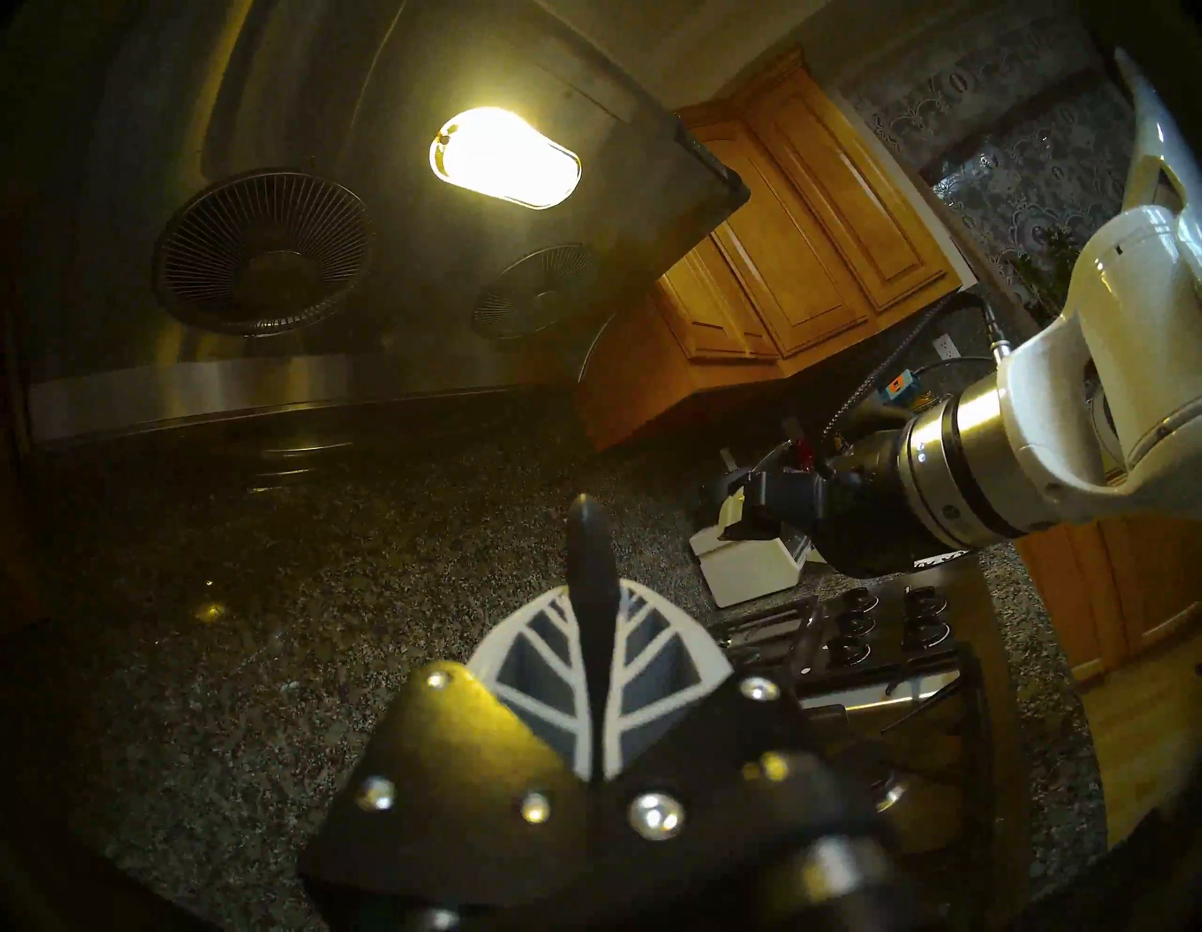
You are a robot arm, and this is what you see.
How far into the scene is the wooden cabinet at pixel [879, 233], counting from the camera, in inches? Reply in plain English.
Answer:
The camera is 55.1 inches from the wooden cabinet at pixel [879, 233].
